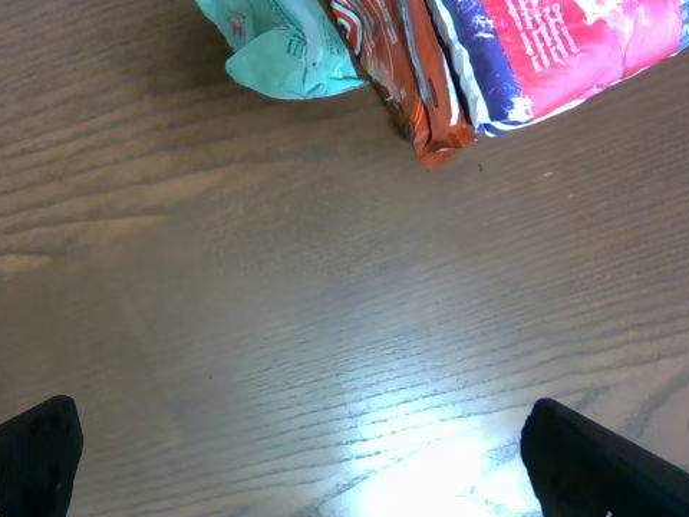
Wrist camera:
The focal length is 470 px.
How far is it from the fingertips to the teal packet at pixel 279,42?
18.2 centimetres

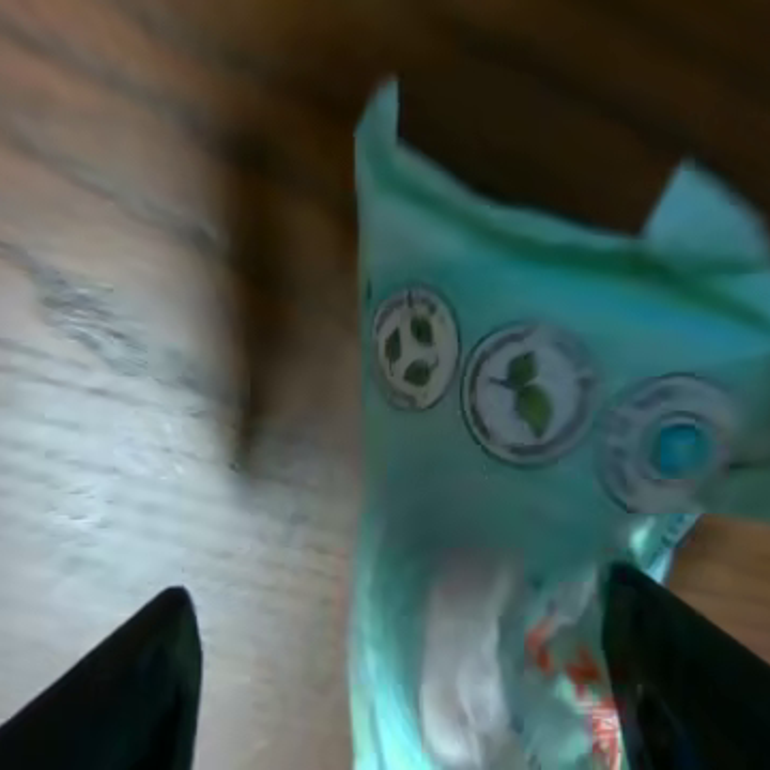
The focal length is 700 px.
How far is it from the fingertips to the teal snack packet at pixel 559,407?
4.2 centimetres

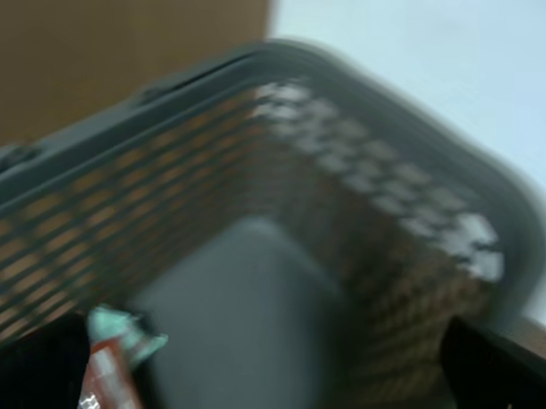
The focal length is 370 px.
How far is it from the fingertips to the packet at pixel 117,352?
32.3 centimetres

